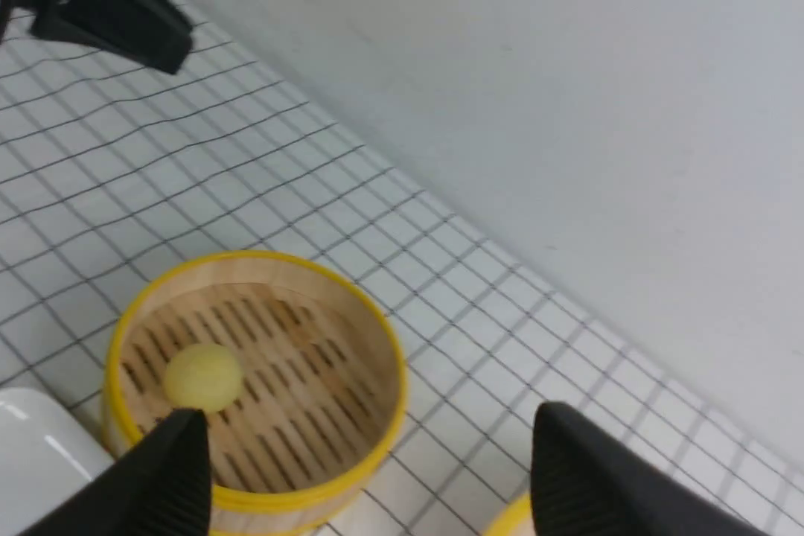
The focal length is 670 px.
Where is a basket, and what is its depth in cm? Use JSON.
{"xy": [302, 434], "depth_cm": 51.2}
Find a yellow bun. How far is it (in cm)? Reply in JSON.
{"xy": [203, 371], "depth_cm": 48.6}
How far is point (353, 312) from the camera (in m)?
0.576
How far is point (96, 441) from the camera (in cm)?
49.2
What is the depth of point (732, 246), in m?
0.611
